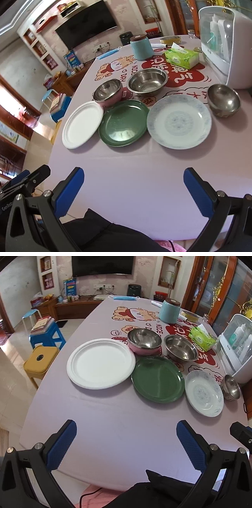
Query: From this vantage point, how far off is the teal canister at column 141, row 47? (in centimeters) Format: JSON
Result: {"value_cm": 51.9}
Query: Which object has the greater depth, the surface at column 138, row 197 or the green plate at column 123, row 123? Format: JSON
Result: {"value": "green plate at column 123, row 123"}
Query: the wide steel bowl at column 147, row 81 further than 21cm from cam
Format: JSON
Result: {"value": true}
